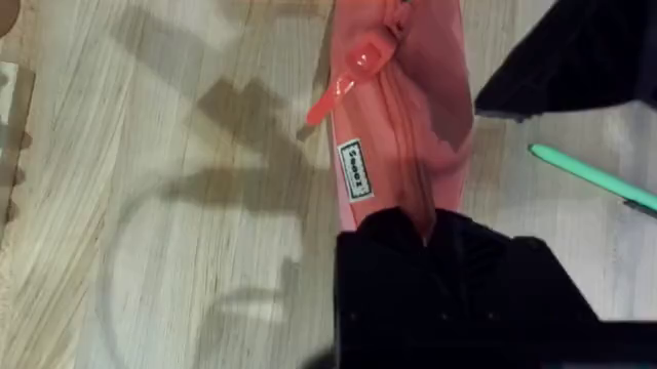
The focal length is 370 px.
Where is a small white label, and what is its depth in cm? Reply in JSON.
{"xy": [359, 188], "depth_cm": 20.2}
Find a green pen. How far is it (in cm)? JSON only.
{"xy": [642, 200], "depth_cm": 27.4}
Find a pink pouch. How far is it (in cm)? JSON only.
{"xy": [395, 98], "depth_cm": 18.1}
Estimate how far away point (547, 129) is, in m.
0.282
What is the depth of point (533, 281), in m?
0.138
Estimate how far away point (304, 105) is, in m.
0.272
